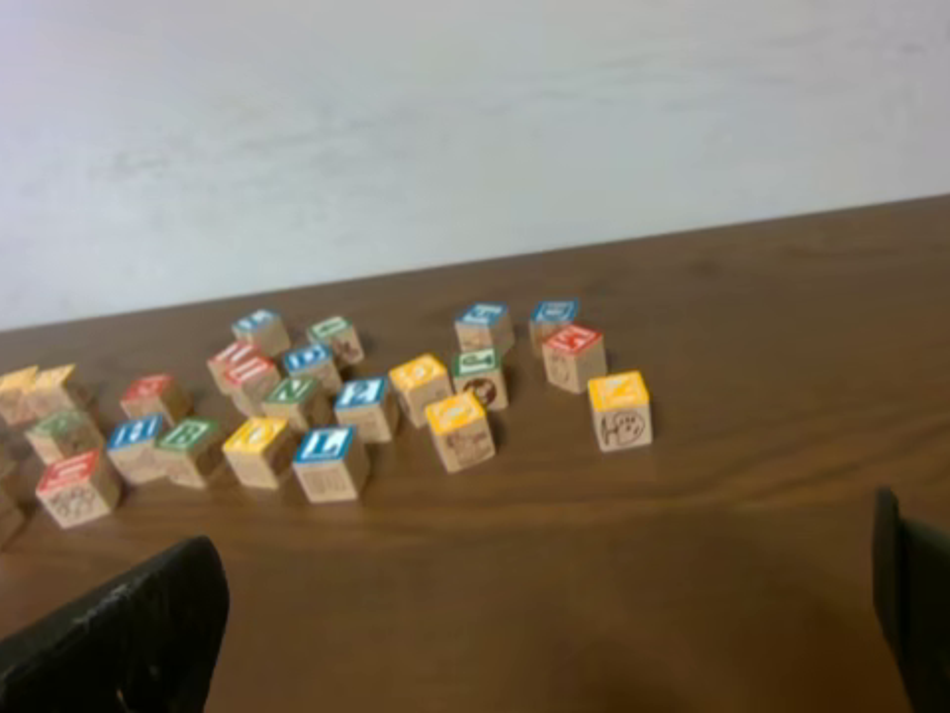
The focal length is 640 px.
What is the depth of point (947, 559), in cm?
7.8
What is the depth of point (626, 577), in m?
0.287
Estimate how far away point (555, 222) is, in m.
0.609
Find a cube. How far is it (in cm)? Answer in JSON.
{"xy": [333, 464], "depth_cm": 34.7}
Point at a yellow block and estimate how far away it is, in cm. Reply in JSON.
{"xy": [618, 393], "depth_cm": 35.2}
